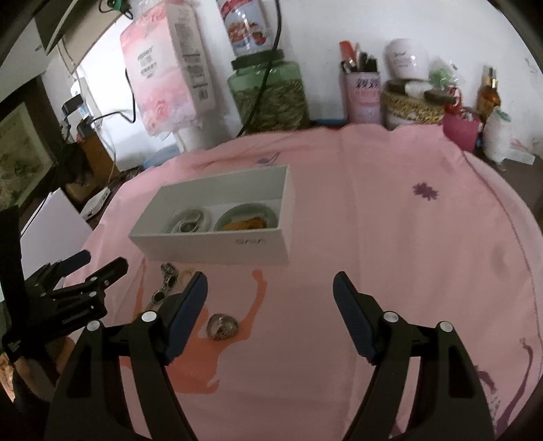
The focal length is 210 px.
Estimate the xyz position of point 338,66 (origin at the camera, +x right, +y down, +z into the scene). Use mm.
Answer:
(119, -269, 272)

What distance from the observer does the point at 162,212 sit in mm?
264

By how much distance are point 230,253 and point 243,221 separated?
0.043 metres

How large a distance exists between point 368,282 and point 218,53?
429mm

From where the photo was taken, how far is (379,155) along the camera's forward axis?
260 mm

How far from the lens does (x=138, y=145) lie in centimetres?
49.5

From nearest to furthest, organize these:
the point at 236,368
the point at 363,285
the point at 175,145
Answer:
1. the point at 236,368
2. the point at 363,285
3. the point at 175,145

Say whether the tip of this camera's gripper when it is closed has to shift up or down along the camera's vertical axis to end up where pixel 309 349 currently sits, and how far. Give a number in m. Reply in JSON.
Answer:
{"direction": "down", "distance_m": 0.056}

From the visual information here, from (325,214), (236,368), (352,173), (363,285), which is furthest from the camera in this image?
(352,173)

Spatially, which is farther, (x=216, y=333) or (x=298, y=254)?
(x=298, y=254)

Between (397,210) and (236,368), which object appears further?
(397,210)

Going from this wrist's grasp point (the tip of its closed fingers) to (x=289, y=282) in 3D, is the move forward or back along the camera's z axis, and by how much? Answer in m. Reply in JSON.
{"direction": "forward", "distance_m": 0.043}

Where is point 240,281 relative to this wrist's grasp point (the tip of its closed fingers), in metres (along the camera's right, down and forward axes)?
(-0.028, 0.018, 0.056)

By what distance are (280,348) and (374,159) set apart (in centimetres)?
26.0

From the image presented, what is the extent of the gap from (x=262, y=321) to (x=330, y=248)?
0.088 meters

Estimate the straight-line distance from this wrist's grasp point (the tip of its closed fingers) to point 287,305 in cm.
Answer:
4.5

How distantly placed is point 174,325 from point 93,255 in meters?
0.360

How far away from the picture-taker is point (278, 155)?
31.3cm

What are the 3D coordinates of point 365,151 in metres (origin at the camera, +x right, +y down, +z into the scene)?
(0.140, -0.104, 0.271)

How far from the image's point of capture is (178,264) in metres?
0.218

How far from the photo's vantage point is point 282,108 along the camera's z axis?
27.6 centimetres

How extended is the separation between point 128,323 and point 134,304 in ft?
0.080

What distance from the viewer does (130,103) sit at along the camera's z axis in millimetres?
385

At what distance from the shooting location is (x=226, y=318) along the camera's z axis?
0.149 metres

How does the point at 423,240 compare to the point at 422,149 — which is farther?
the point at 422,149

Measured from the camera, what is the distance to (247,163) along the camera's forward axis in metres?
0.315

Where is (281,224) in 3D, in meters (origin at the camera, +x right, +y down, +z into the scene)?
(0.009, 0.002, 0.162)
